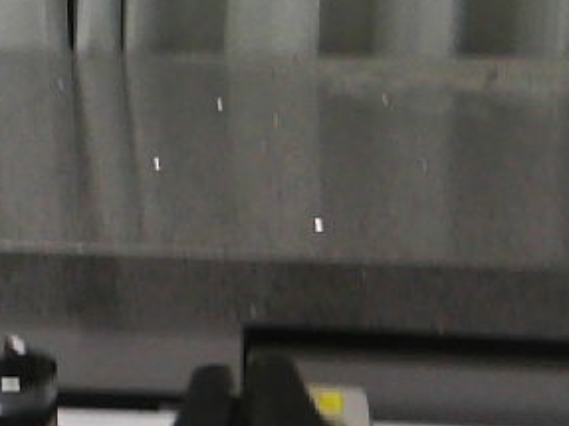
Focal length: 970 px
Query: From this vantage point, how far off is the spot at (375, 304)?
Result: 51.9 cm
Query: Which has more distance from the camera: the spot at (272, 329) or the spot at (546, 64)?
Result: the spot at (546, 64)
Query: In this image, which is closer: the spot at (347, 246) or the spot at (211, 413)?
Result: the spot at (211, 413)
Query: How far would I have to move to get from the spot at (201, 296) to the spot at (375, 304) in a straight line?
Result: 9.3 cm
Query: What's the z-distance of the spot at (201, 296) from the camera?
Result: 52.4 cm
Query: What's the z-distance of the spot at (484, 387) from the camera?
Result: 54.8 cm
